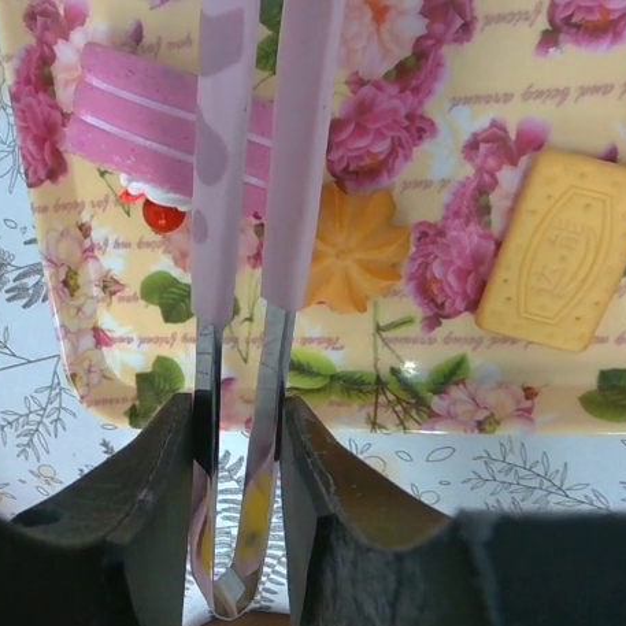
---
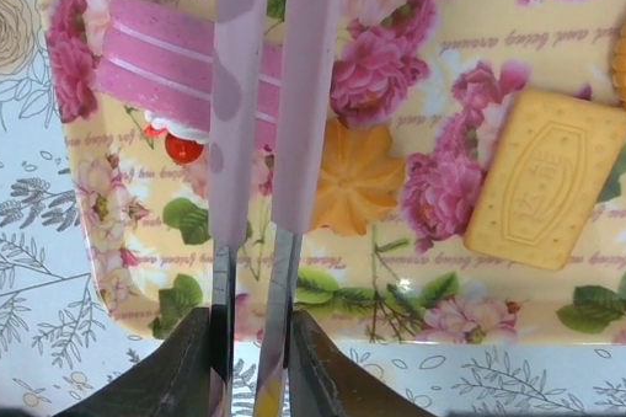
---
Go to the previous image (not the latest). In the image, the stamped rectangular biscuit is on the right.
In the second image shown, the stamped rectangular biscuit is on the right.
